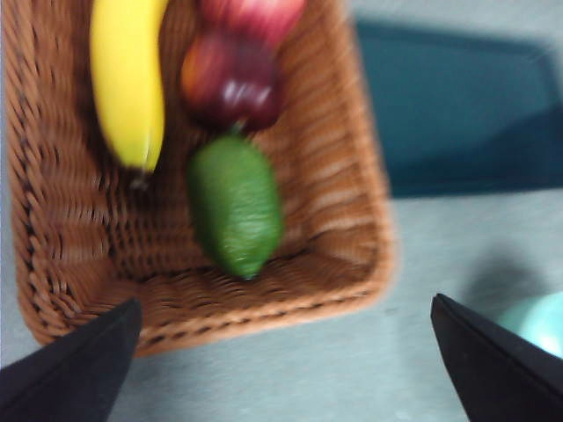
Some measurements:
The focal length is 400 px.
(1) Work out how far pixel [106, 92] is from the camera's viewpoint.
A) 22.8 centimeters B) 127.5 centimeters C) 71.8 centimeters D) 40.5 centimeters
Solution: A
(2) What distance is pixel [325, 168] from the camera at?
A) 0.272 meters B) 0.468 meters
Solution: A
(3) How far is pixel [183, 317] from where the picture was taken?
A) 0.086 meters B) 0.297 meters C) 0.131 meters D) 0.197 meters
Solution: D
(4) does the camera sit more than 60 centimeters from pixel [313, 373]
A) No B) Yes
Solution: A
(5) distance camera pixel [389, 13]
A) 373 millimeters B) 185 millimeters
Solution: A
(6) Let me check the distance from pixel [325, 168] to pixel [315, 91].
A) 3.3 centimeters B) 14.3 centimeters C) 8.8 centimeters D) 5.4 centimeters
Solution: D
